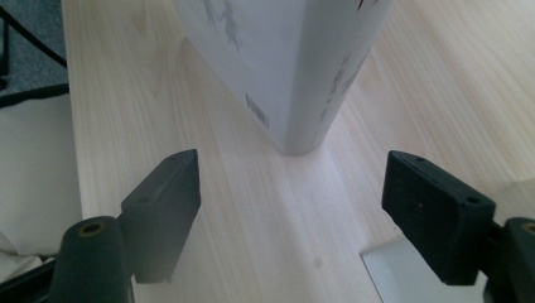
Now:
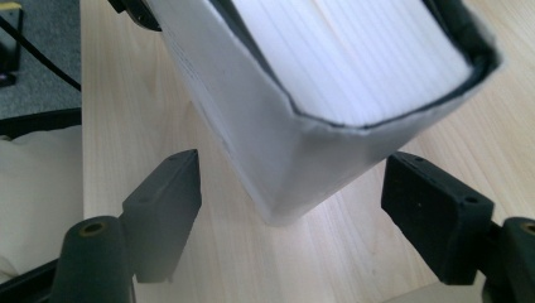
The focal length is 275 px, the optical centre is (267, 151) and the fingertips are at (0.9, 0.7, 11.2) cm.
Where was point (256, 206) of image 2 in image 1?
[269, 136]
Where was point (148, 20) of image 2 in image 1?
out of view
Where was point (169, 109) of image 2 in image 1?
[163, 49]
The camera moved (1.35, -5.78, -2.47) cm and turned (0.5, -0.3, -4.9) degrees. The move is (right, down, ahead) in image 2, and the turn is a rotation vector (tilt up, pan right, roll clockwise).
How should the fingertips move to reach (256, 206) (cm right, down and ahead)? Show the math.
In image 1: (269, 136)
Lens distortion: small
Corrected for the turn = (269, 136) rotated by (-0.5, 0.3, 4.9) degrees = (272, 139)
Shift in y = 139 - 206 = -67 px
Pixels from centre = 139 - 151 = -12 px
Depth = (focal length × move down - pixels from centre × move ahead) / shift = (275 × (-5.78) - (-12) × (-2.47)) / (-67) = (-1589.5 - 29.64) / (-67) = -1619.14 / (-67) = 24.2 cm
Right of the camera = (x - centre x) × depth / focal length = (256 - 267) × 24.2 / 275 = -1.0 cm
Down from the camera = (y - centre y) × depth / focal length = (206 - 151) × 24.2 / 275 = 4.8 cm
From the fingertips = (right, down, depth) - fingertips = (-1.0, 4.8, 24.2) - (0.9, 0.7, 11.2) = (-1.9, 4.1, 13.0) cm
Between the fingers? no
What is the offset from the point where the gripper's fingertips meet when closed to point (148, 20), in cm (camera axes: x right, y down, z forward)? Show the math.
In image 1: out of view, so can't triangulate
Depth by eye ≈ 15.1 cm
Right of the camera = (x - centre x) × depth / focal length = (148 - 267) × 15.1 / 275 = -6.5 cm
Down from the camera = (y - centre y) × depth / focal length = (20 - 151) × 15.1 / 275 = -7.2 cm
From the fingertips = (right, down, depth) - fingertips = (-6.5, -7.2, 15.1) - (0.9, 0.7, 11.2) = (-7.4, -7.9, 3.9) cm
Between the fingers? no
